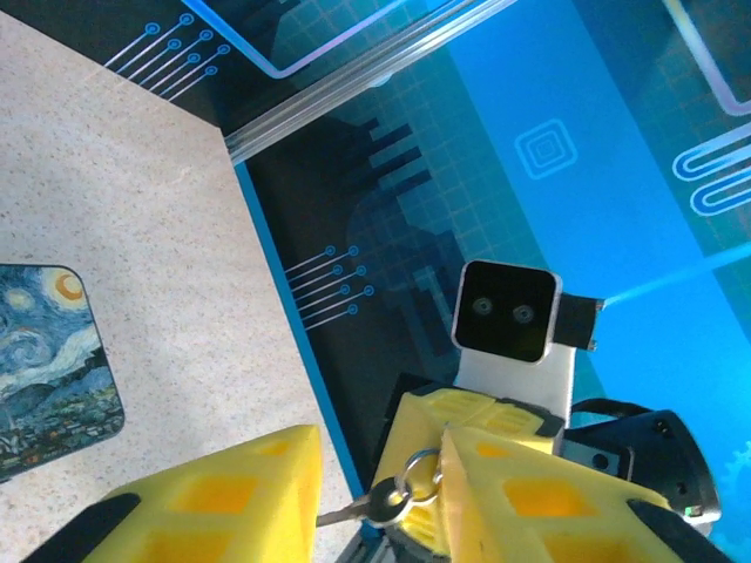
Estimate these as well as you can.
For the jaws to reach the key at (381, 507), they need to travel 0.0 centimetres right, 5.2 centimetres down and 2.5 centimetres forward.
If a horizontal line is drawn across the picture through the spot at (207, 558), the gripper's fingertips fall above it.
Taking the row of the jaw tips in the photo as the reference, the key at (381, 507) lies below it.
